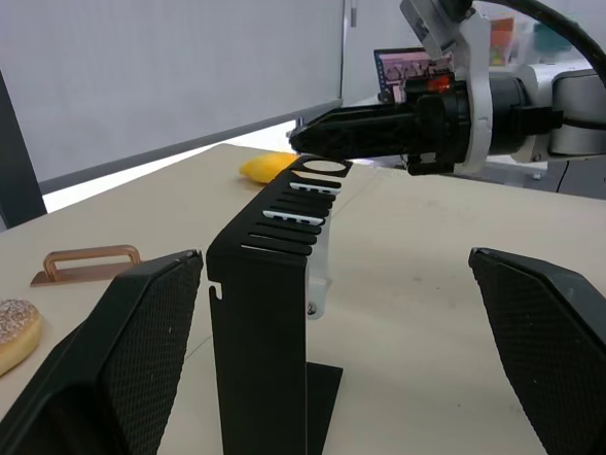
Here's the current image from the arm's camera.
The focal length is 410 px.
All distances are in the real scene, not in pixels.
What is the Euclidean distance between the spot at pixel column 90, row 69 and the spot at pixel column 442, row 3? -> 845 millimetres
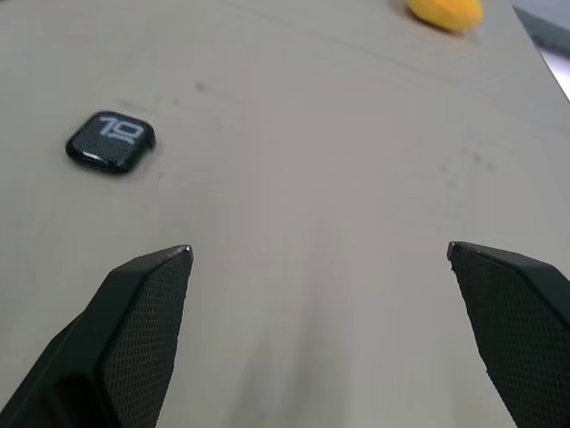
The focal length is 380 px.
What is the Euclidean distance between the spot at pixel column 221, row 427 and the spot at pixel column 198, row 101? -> 191 millimetres
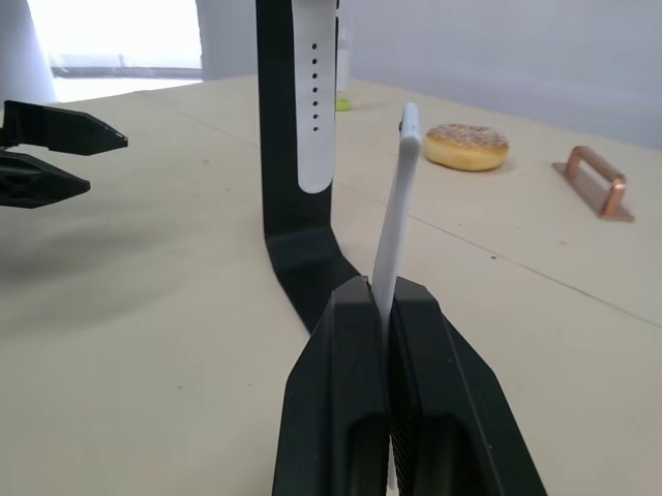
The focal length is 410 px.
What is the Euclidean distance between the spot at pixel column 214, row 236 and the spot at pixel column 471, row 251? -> 194 millimetres
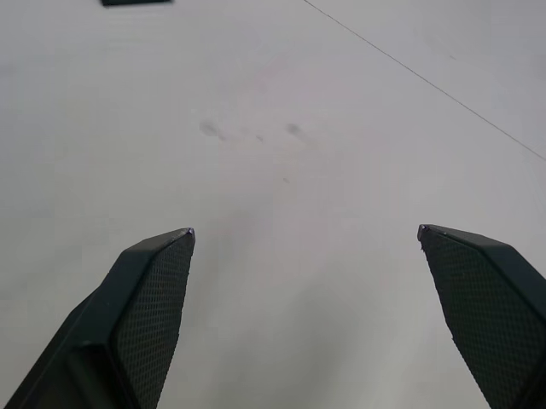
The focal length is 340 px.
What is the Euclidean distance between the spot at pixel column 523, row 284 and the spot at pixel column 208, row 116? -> 186 millimetres
